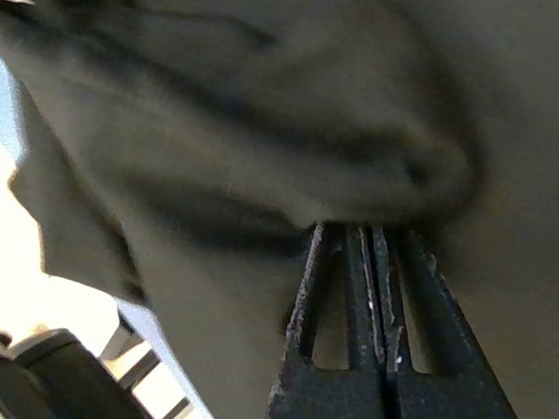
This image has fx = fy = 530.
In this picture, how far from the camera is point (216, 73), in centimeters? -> 15.3 centimeters
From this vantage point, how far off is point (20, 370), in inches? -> 19.0 inches
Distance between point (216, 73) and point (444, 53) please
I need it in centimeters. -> 6.3 centimeters
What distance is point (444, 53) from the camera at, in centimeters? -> 12.9 centimeters
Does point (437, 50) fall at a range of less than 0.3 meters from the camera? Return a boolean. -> true
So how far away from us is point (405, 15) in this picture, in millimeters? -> 131 millimeters
